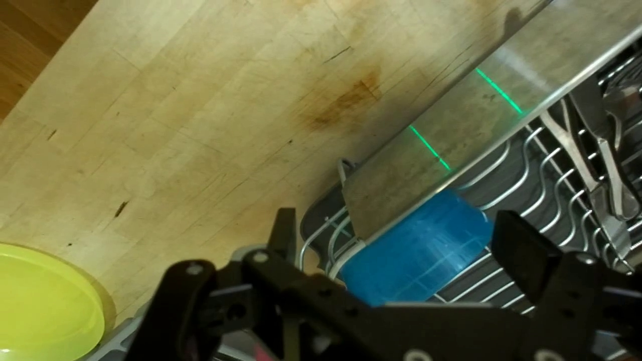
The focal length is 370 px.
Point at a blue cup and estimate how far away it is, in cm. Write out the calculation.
Pixel: (409, 263)
Edge pixels: (396, 224), (443, 286)
Size in the image = √((443 - 396)² + (286 - 224)²) = 78 px
Actual size ≈ 4.4 cm
Distance from the camera = focal length × actual size / size in the image = 370 × 4.4 / 78 = 20.9 cm
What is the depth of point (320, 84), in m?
0.29
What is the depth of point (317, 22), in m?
0.26
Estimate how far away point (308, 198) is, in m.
0.35
